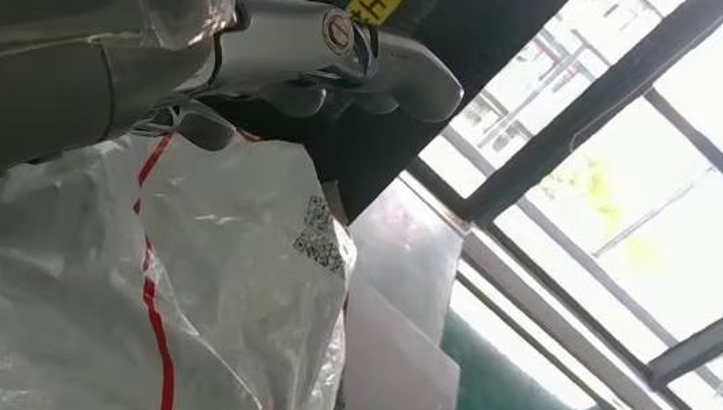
Tell me the distance from the camera to point column 450, row 179. In m, please. Tell me briefly.
Answer:
Somewhere near 2.0 metres.
Tell me the distance between point column 450, row 179 and point column 386, row 146. In m, please. Tell me briefly.
Answer:
roughly 1.6 metres
Which one is closer to the lens, point column 704, row 183 or point column 386, row 146, in this image? Tell me briefly.
Answer:
I'd say point column 386, row 146.
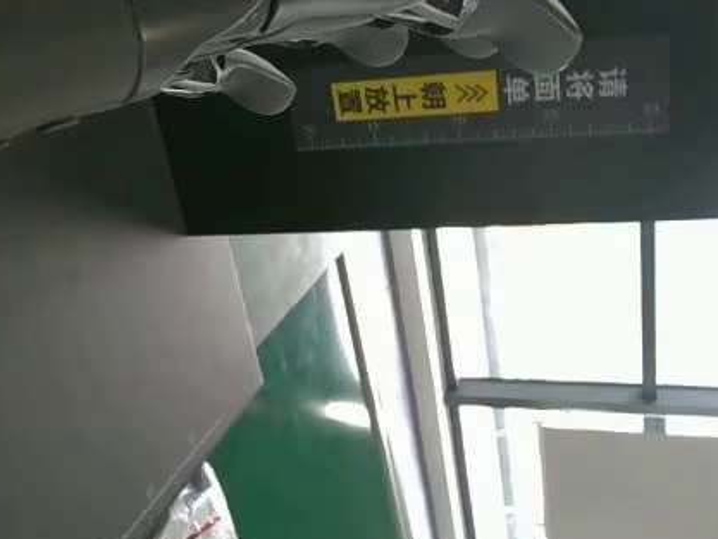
Tell me the distance from the camera to the plate @ column 47, row 338. In m, please. Tell me briefly.
Answer:
Somewhere near 0.4 metres.
Tell me the distance between the plate @ column 47, row 338 and point column 407, row 252. In m, please. Tell me briefly.
Answer:
roughly 1.7 metres
Which one is closer to the lens, point column 646, row 329 or point column 615, row 147, in this image? Tell me briefly.
Answer:
I'd say point column 615, row 147.
